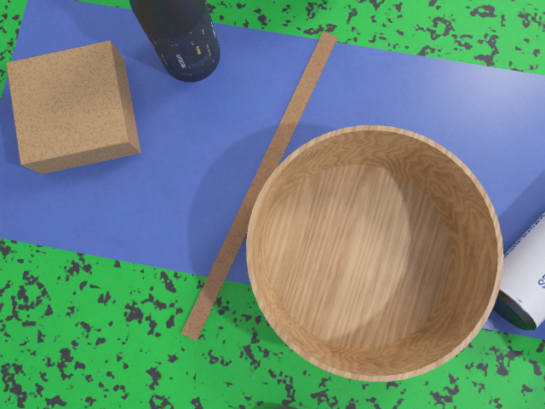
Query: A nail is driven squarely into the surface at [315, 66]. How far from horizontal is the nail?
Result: 90°
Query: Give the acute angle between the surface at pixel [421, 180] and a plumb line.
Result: 13°
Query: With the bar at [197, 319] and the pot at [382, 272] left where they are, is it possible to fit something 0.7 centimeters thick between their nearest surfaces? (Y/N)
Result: Y
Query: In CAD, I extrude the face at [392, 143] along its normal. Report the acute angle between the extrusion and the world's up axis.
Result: 86°
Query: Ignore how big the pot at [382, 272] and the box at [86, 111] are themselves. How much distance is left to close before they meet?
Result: 12.3 centimeters
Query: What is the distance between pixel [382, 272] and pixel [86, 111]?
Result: 28.5 centimeters
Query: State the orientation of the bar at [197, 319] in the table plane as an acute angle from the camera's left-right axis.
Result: 65°
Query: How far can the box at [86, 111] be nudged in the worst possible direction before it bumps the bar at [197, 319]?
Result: 10.3 centimeters
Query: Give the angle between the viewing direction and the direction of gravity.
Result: 9°
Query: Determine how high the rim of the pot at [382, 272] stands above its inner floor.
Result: 7.4 centimeters
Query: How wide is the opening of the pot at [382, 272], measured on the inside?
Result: 17.6 centimeters
